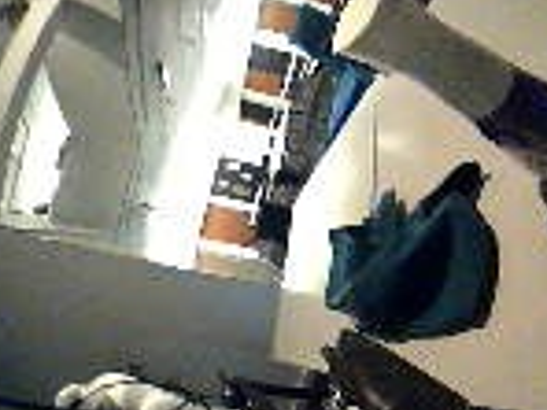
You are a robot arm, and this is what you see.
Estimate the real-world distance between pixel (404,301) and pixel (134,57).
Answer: roughly 12.3 feet
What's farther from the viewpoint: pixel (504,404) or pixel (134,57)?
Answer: pixel (134,57)
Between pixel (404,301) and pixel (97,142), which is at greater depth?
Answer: pixel (97,142)
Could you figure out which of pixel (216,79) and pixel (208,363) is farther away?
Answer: pixel (216,79)
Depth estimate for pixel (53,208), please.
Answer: roughly 9.3 feet
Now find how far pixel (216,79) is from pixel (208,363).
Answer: roughly 14.2 feet
